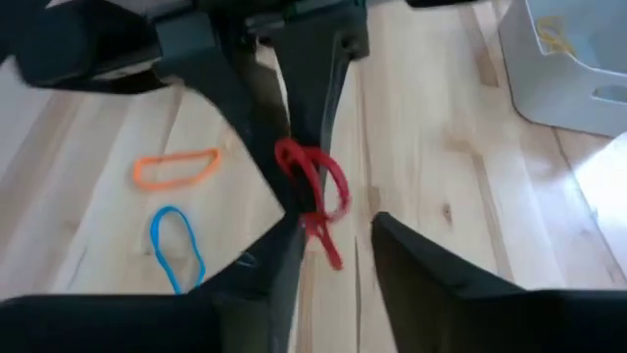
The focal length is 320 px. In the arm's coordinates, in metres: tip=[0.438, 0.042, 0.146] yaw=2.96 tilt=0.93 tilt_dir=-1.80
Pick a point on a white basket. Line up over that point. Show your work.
White basket: pixel (569, 88)
Spot straight below the gripper: (312, 308)
Offset right in the image: about 0.239 m
Offset up in the image: about 0.185 m
Image right, in the arm's axes = (cos(yaw), sin(yaw)) = (cos(2.96), sin(2.96)) = (-0.984, 0.181)
Image up, in the arm's axes = (-sin(yaw), cos(yaw)) = (-0.181, -0.984)
Move = offset right * image right + offset up * image up = 0.239 * (-0.984, 0.181) + 0.185 * (-0.181, -0.984) = (-0.269, -0.139) m
Target = tip + move = (0.438, 0.042) + (-0.269, -0.139) = (0.169, -0.097) m
Distance to move = sqrt((-0.269)^2 + (-0.139)^2) = 0.303 m
Lined up already (within 0.02 m)? 0.303 >= 0.02, so no
